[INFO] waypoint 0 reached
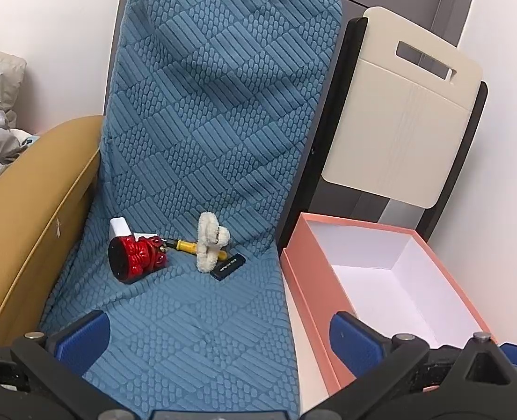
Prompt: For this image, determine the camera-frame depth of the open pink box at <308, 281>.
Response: ~59.5 cm

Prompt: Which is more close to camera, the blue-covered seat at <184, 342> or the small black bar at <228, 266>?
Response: The blue-covered seat

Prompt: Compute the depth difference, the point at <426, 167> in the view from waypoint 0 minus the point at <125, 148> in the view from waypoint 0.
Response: ~11.0 cm

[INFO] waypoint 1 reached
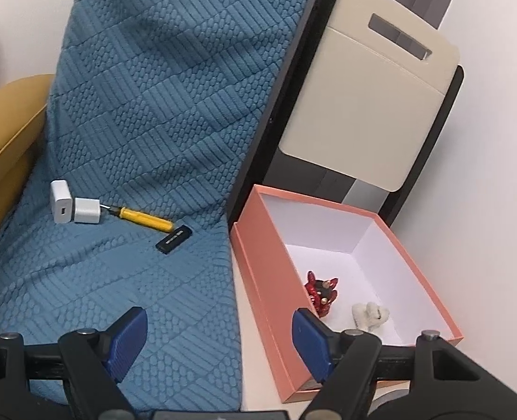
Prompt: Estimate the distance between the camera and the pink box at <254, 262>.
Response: ~56.4 cm

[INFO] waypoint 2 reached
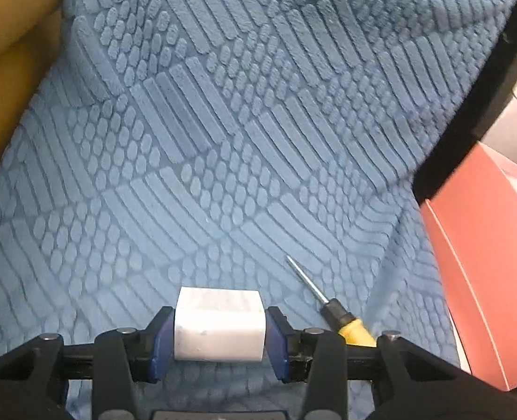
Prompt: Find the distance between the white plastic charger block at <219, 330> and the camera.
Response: ~12.9 cm

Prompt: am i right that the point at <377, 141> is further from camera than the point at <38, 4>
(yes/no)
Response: Yes

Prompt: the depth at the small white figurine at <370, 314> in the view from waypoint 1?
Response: ~56.1 cm

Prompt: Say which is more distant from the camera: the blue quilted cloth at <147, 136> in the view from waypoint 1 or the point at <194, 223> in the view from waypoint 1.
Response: The point at <194, 223> in the view from waypoint 1

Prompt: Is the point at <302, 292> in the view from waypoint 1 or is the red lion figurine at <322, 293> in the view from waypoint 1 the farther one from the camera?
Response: The red lion figurine at <322, 293> in the view from waypoint 1

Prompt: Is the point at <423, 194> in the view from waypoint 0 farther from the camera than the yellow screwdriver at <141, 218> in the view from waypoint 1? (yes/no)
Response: Yes

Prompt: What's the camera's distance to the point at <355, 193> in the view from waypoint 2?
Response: ~28.8 cm

